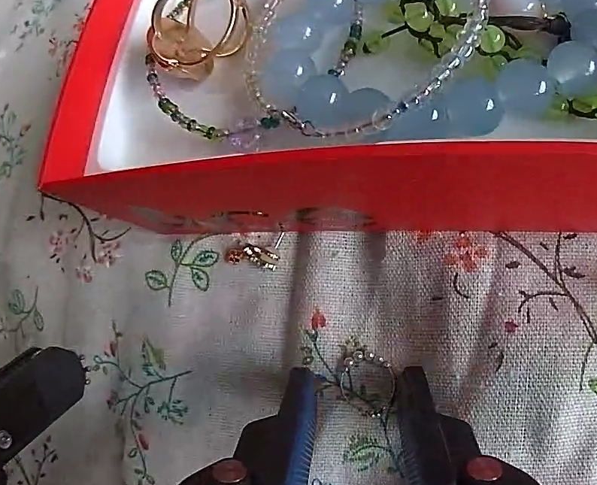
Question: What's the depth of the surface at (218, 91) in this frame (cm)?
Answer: It's about 11.6 cm away.

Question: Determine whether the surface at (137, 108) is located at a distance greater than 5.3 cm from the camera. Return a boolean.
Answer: True

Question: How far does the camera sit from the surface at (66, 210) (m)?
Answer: It's roughly 0.175 m from the lens.

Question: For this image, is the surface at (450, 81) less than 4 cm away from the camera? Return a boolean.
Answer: False

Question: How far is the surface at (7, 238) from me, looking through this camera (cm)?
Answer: Depth: 18.4 cm.

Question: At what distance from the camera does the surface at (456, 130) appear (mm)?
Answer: 85 mm.

